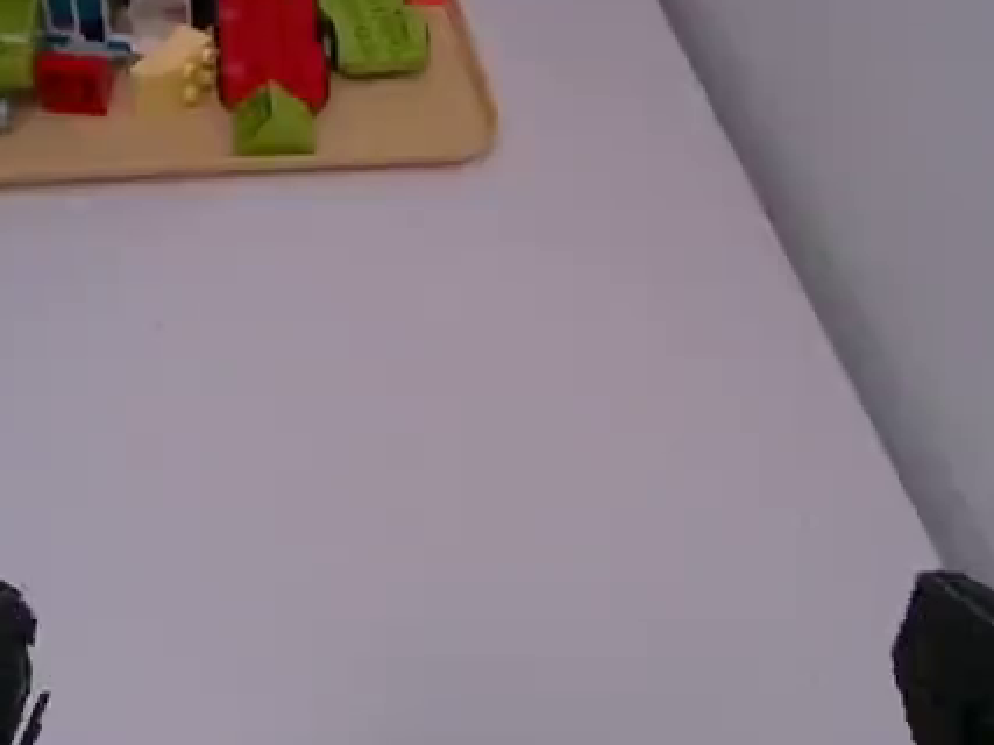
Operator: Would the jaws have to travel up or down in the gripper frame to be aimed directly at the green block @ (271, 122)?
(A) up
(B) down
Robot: (B)
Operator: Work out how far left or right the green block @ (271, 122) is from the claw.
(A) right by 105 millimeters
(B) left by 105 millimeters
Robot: (B)
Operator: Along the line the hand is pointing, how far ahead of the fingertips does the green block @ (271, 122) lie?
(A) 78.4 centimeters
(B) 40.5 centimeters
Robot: (B)
